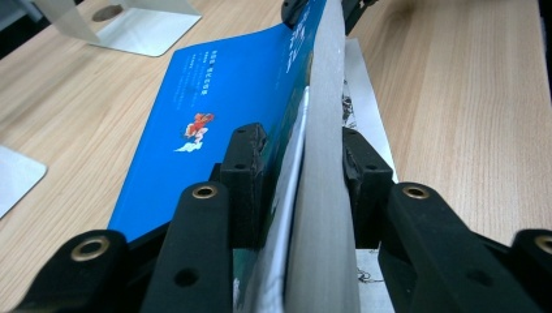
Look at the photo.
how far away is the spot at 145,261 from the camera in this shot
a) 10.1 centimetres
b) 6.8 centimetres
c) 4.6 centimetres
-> b
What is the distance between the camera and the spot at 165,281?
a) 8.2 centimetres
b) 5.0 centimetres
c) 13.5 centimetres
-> b
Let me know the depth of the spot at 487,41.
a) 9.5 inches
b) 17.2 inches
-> a
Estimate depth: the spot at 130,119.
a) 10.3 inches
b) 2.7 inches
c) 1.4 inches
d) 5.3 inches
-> a
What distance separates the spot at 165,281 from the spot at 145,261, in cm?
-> 2.1 centimetres
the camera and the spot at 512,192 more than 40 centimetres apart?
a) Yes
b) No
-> b
